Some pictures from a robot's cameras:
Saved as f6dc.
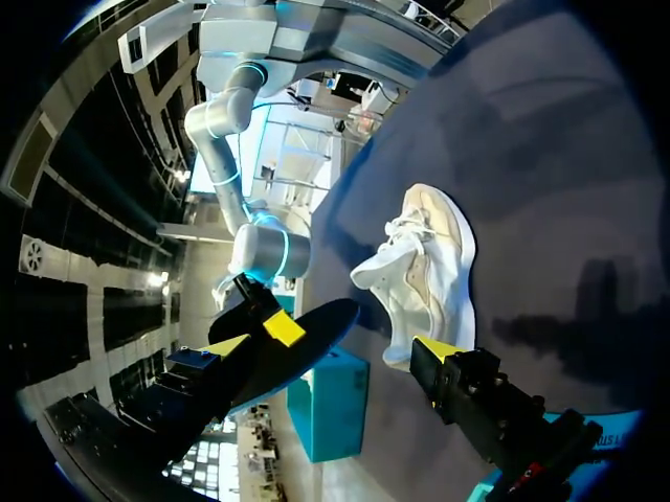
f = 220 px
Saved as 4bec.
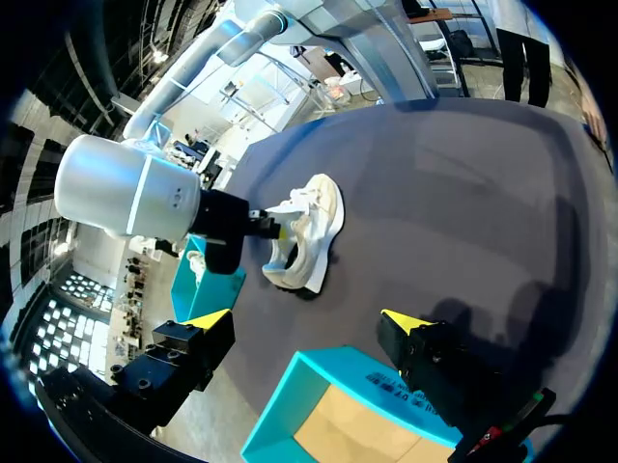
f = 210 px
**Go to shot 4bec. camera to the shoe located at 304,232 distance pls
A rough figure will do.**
Roughly 39 cm from the viewpoint.

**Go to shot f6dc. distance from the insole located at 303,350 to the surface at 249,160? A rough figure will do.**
Around 215 cm.

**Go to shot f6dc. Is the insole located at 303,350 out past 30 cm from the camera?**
No

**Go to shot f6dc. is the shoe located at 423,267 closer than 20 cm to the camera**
No

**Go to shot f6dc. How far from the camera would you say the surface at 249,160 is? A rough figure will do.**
About 190 cm.

